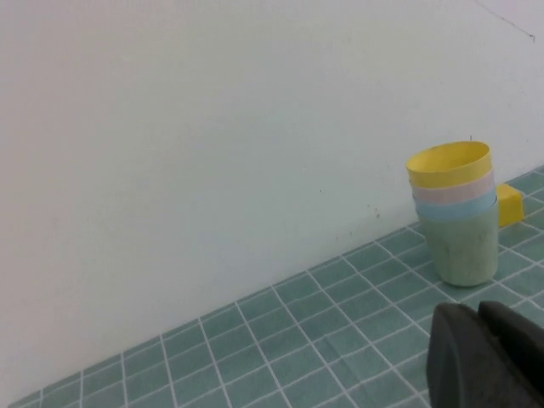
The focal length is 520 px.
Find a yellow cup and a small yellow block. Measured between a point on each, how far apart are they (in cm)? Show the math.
Yellow cup: pixel (443, 173), depth ≈ 49.6 cm
Small yellow block: pixel (511, 199), depth ≈ 61.3 cm
Offset in the image plane ≈ 11.9 cm
Depth offset = 61.3 − 49.6 = 11.7 cm
Distance = √(offset in the image plane² + depth offset²) = √(11.9² + 11.7²) = 16.7 cm
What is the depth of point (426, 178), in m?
0.509
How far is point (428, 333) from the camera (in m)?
0.502
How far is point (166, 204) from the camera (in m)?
0.597
